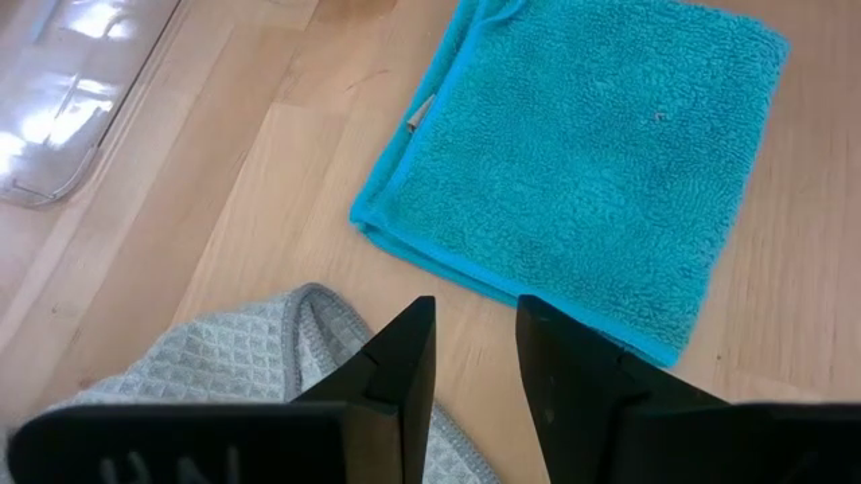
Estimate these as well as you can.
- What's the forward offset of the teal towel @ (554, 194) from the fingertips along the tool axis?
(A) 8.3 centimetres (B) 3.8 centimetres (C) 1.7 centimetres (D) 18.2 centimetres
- A
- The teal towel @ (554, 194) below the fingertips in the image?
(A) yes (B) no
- B
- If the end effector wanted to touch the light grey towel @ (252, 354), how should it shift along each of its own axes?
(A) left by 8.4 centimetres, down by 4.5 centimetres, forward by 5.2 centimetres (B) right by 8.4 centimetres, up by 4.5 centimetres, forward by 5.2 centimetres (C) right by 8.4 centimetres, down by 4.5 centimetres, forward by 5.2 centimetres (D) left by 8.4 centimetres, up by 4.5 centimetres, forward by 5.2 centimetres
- A
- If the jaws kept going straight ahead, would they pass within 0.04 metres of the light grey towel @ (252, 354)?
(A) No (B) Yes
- A
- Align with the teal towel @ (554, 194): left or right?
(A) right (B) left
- A
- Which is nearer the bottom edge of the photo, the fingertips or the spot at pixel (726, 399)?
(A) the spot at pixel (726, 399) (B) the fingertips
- A
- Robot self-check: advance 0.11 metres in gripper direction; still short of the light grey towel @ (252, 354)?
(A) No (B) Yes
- A
